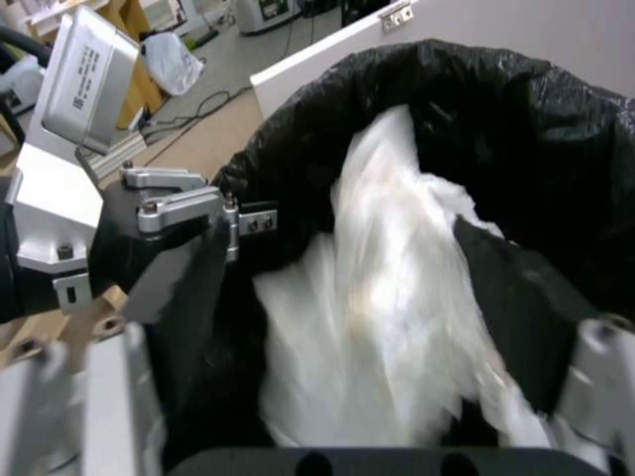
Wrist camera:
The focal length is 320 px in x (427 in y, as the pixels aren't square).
Question: Where along the depth axis is the surface at (145, 142), counting from the camera (feet)? Roughly is fine.
Answer: The surface at (145, 142) sits 5 ft from the camera.

Question: What's the range from the camera to the surface at (250, 118) (feet)? Roughly is fine.
Answer: The camera depth at the surface at (250, 118) is 4 ft.

Question: Estimate the distance between the camera and the surface at (226, 88). (in feet) Roughly is fine.
Answer: The range from the camera to the surface at (226, 88) is 5 ft.

Question: How far off is the surface at (208, 157) from whoever took this picture (feet)? Roughly is fine.
Answer: The surface at (208, 157) is at a depth of 4 ft.

Question: Which object lies further away from the lens, the surface at (238, 123) or the surface at (411, 20)?
Answer: From the camera's viewpoint, the farther of the surface at (238, 123) and the surface at (411, 20) is the surface at (238, 123).

